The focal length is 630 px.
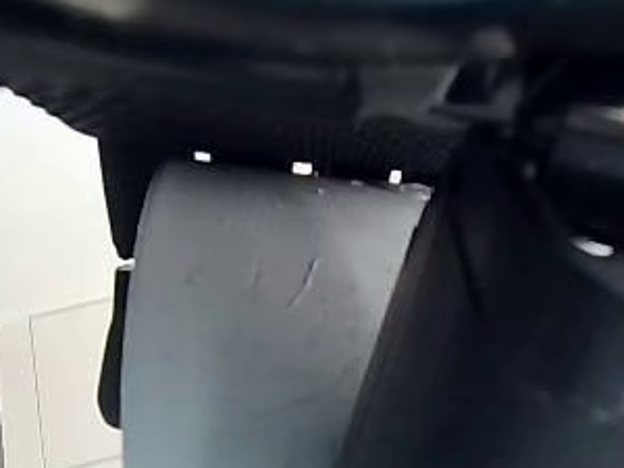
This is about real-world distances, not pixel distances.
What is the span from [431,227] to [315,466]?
0.136 ft

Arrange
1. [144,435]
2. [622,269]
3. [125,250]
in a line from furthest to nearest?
[125,250]
[144,435]
[622,269]

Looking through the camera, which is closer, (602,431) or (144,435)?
(602,431)

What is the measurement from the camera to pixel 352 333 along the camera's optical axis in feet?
0.295

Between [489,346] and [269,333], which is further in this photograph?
[269,333]

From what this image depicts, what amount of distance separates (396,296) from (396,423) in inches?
0.57

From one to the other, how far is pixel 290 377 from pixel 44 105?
46 millimetres

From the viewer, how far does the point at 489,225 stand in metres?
0.058

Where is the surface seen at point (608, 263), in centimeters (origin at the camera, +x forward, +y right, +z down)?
(5.2, 2.5, 0.2)

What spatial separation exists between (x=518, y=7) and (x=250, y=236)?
0.055 metres

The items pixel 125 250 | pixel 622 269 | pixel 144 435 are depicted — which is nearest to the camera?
pixel 622 269

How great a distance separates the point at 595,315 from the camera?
0.052 m

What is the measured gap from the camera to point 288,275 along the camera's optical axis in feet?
0.305

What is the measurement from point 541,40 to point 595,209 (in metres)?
0.017

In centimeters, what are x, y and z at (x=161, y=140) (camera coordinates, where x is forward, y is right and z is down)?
(9.6, -2.2, -1.3)

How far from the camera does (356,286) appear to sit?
92 mm

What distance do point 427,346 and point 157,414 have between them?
44 millimetres

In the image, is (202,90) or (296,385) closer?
(202,90)

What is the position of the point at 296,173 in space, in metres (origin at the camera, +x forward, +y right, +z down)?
(0.101, -0.002, -0.009)

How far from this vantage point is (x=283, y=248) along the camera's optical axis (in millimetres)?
95

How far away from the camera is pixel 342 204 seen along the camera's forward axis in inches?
3.87

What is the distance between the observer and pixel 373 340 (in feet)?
0.293

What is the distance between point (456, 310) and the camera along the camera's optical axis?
0.196 feet
